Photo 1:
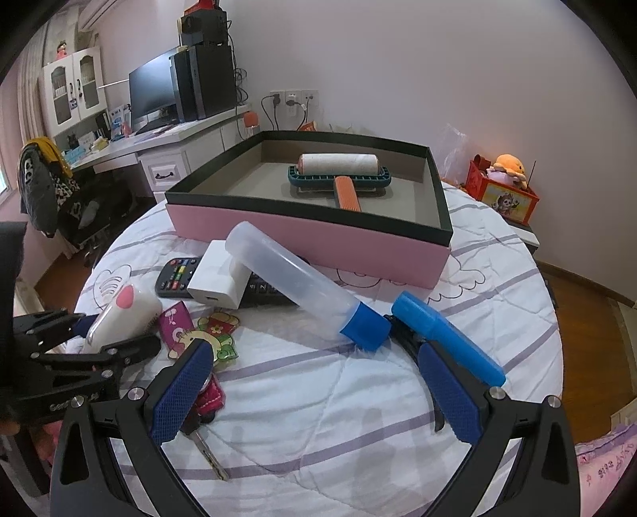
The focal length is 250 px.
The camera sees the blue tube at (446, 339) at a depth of 13.6 cm.
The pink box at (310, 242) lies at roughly 20.0 cm from the camera.
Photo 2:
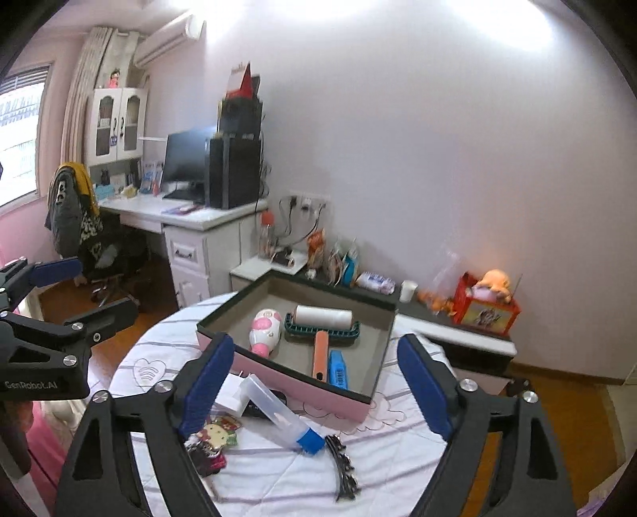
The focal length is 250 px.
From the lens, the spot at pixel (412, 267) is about 119.0 cm away.
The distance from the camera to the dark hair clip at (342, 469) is 20.9 cm.
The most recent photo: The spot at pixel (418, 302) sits 112.9 cm from the camera.
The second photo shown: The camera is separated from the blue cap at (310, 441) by 23.3 cm.
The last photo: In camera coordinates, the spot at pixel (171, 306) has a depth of 150.7 cm.
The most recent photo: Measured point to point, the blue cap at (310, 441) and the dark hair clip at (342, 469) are 5.2 cm apart.
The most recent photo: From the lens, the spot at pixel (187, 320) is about 41.9 cm away.
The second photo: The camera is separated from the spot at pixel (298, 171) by 124.2 cm.
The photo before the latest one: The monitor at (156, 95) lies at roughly 90.5 cm from the camera.
